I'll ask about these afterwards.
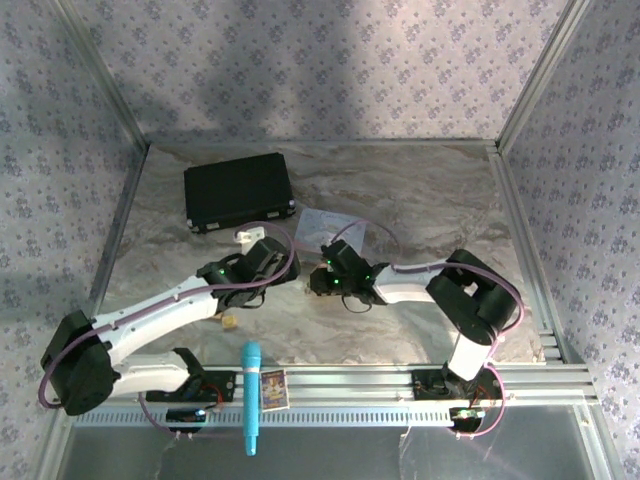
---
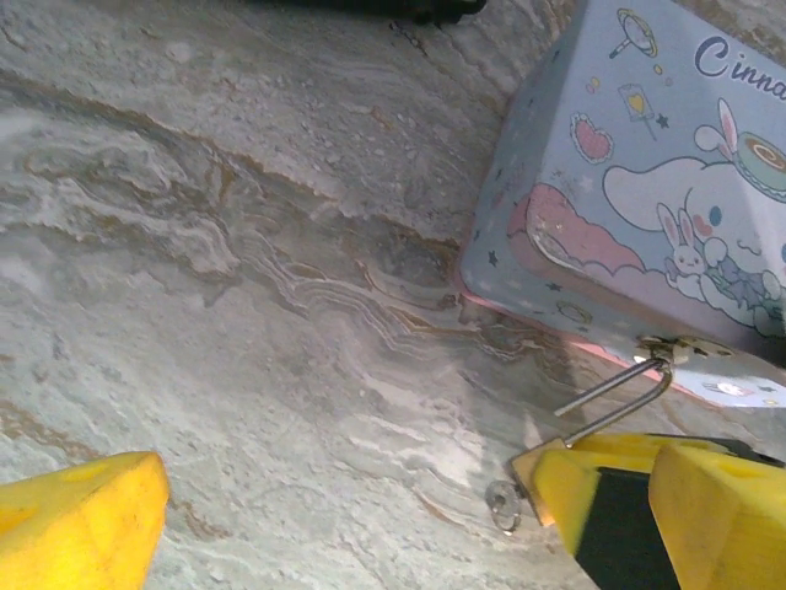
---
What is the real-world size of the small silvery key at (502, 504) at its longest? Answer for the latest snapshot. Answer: Approx. 21 mm.
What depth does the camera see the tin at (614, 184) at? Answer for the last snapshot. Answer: Approx. 169 mm.
